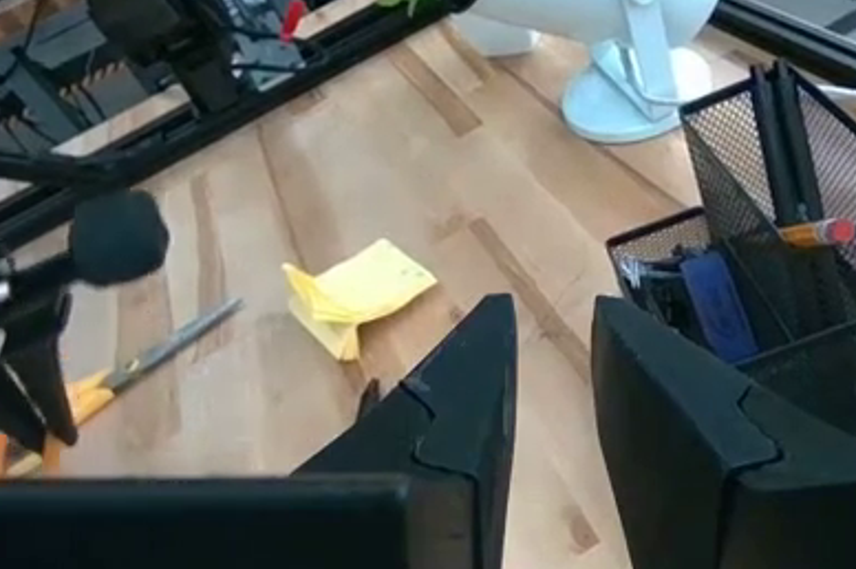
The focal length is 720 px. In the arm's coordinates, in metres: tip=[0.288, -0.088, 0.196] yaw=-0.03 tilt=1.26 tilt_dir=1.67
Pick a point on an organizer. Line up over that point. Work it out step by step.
Organizer: pixel (832, 283)
Where the gripper would land: below the picture
Offset right in the picture ~ 0.068 m
Offset up in the picture ~ 0.115 m
Picture right, in the arm's axes = (cos(yaw), sin(yaw)) = (cos(-0.03), sin(-0.03)) = (1.000, -0.030)
Picture up, in the arm's axes = (-sin(yaw), cos(yaw)) = (0.030, 1.000)
Move = offset right * picture right + offset up * picture up = 0.068 * (1.000, -0.030) + 0.115 * (0.030, 1.000) = (0.071, 0.113) m
New position = tip + move = (0.288, -0.088) + (0.071, 0.113) = (0.359, 0.025) m
Length of the move = sqrt(0.071**2 + 0.113**2) = 0.133 m
Already lined up (within 0.02 m)? 0.133 >= 0.02, so no
